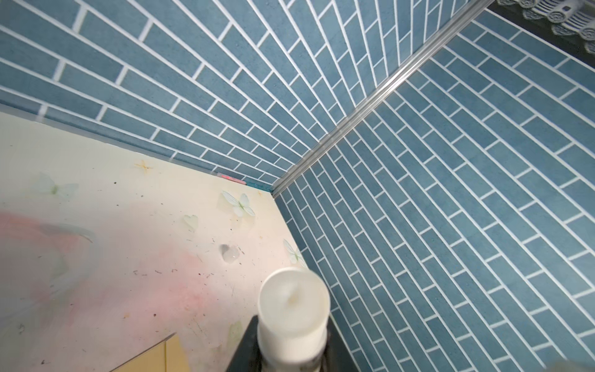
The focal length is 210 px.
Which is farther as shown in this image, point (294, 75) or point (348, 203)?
point (348, 203)

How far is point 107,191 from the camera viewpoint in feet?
1.107

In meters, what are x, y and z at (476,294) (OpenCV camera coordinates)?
(0.477, 0.215, 0.528)

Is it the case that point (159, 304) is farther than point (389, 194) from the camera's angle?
No

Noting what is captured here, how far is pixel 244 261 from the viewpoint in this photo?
48.5 centimetres

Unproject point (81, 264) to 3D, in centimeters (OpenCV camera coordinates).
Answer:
(-26.0, 7.0, 26.0)

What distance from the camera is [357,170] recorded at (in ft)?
2.349

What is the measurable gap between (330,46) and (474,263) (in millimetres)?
621

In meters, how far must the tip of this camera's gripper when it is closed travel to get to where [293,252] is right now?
0.595

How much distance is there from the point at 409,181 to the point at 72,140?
777 millimetres

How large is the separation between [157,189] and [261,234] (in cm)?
28.1

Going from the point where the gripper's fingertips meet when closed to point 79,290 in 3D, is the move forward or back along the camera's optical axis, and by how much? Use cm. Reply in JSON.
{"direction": "forward", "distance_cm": 15.1}

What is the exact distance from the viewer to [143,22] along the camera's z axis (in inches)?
12.26

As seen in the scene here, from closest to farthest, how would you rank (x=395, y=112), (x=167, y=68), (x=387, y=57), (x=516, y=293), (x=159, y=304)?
(x=159, y=304) < (x=167, y=68) < (x=516, y=293) < (x=387, y=57) < (x=395, y=112)

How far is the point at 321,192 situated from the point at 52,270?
0.673 metres

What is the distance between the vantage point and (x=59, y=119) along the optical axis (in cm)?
35.8

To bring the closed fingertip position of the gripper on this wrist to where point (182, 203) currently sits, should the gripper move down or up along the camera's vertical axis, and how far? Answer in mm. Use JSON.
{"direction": "up", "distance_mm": 51}

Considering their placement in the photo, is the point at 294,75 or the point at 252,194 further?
the point at 252,194

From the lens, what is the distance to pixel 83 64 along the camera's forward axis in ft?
1.041

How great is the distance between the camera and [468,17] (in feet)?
1.929

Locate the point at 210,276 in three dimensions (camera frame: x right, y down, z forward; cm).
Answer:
(-14.9, 12.8, 39.4)

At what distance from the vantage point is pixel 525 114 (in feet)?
1.703

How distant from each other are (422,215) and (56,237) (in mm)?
759

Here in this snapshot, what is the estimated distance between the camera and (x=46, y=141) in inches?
12.18

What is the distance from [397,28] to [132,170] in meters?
0.695

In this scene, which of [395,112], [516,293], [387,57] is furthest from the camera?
[395,112]

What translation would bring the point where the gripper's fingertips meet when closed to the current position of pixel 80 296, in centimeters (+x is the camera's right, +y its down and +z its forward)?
(-24.4, 4.9, 14.9)
